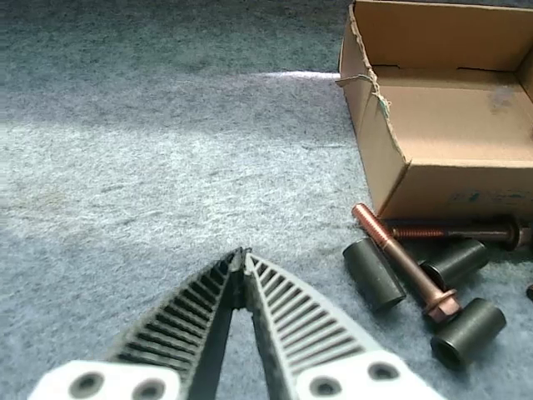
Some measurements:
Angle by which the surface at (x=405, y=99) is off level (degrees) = 1
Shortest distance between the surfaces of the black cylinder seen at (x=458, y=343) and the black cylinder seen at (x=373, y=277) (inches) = 0.8
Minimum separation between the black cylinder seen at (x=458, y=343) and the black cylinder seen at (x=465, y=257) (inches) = 0.4
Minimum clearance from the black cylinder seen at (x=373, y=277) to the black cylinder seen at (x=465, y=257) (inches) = 0.7
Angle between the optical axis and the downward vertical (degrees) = 35
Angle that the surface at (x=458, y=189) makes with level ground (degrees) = 90
